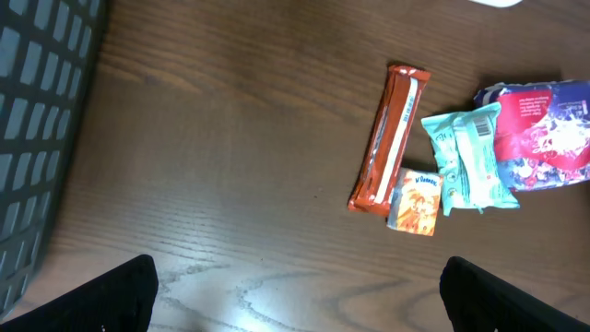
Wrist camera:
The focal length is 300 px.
Is the mint-green sachet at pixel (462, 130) right of the gripper or left of it?
Right.
Is the gripper going to be short of the mint-green sachet even after moving 400 millimetres in the direction it points? Answer yes or no.
No.
How far ahead, along the approach direction, is the barcode at pixel (480, 121) from the gripper fingers? A rough figure will do. Write numbers in words.
Two hundred fifty-eight millimetres.
Lateral offset direction of the barcode at pixel (480, 121) relative to the TCP: left or right?
Right.
